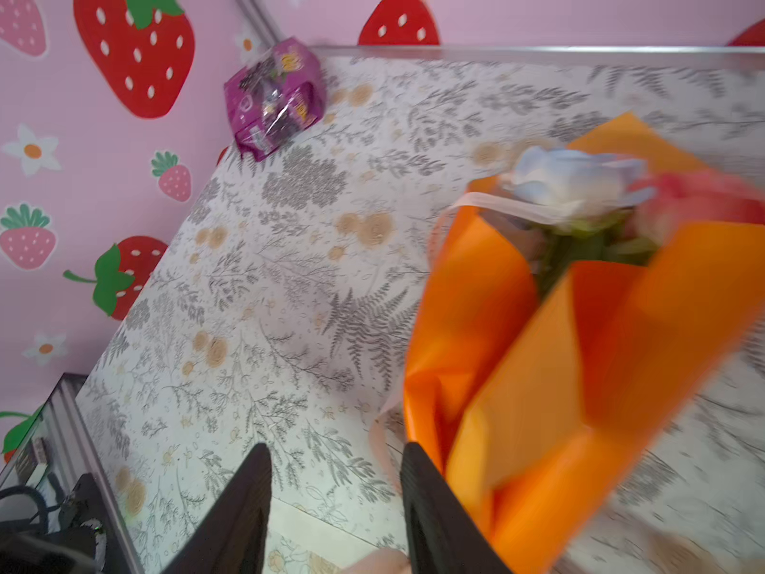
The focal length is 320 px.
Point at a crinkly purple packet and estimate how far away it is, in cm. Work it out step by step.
Pixel: (276, 92)
Edge pixels: (251, 66), (297, 131)
Apparent size = sqrt((297 - 251)**2 + (131 - 66)**2) = 80 px
Real size ~ 12.4 cm
Depth = focal length * real size / apparent size = 320 * 12.4 / 80 = 49.6 cm
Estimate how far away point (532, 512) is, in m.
0.170
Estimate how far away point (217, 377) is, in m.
0.427
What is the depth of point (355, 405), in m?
0.327
